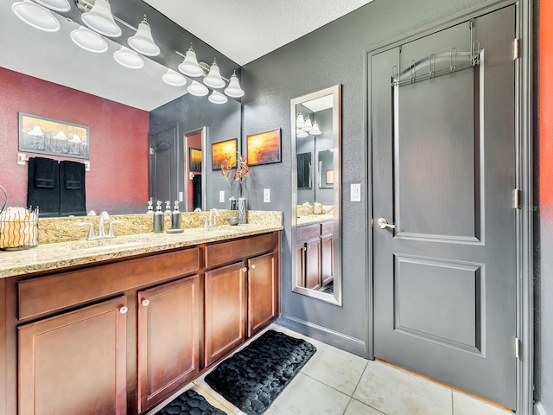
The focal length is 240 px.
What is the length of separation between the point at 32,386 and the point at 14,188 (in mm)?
948

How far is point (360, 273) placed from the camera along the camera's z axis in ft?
5.76

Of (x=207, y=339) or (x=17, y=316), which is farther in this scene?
(x=207, y=339)

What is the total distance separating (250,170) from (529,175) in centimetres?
196

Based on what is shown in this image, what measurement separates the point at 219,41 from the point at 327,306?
2.42 m

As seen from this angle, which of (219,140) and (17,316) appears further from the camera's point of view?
(219,140)

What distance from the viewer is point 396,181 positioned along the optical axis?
5.26 ft

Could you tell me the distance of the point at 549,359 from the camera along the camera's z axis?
3.61ft

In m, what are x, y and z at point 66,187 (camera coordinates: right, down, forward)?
(-1.23, -0.12, 1.39)

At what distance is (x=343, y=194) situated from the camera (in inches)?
71.8

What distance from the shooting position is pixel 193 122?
6.99 ft

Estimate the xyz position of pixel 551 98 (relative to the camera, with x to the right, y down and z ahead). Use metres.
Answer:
(1.24, -0.49, 1.07)

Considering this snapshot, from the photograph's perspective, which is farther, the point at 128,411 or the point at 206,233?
the point at 206,233

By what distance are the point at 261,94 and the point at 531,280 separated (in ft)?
7.64

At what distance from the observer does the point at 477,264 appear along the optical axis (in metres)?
1.36

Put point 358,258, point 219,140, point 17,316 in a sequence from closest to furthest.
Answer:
point 17,316, point 358,258, point 219,140

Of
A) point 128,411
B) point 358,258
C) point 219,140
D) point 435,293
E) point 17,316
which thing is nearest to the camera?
point 17,316

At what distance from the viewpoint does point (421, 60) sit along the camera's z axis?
1.50 m

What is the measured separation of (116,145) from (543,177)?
2.41 m

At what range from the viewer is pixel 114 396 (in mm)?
1104

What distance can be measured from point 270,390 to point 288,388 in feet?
0.38

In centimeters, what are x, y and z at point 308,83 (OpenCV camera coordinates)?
(27, -104, 200)

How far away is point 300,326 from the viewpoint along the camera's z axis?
2059 millimetres
